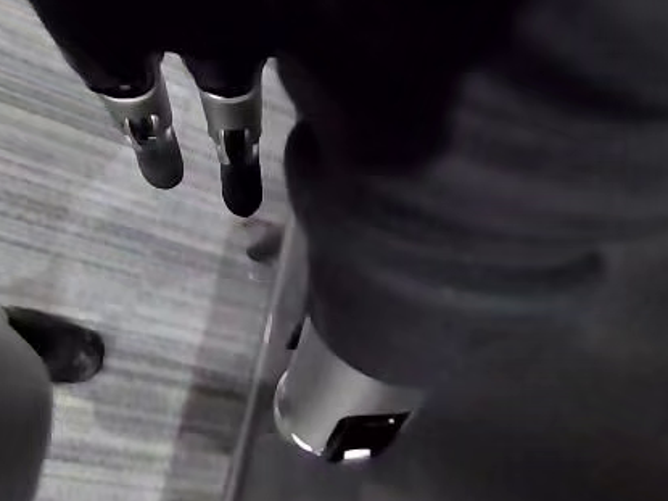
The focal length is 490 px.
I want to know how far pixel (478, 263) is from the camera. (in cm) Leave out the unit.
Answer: 8
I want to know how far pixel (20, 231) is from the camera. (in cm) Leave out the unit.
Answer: 51
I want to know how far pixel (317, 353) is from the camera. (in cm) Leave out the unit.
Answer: 13
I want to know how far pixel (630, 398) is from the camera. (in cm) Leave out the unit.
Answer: 12
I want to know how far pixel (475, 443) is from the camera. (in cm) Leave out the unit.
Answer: 16
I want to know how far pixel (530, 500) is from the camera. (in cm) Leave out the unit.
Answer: 14
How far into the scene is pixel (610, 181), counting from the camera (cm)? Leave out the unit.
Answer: 7
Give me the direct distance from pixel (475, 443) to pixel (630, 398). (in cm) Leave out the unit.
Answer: 5
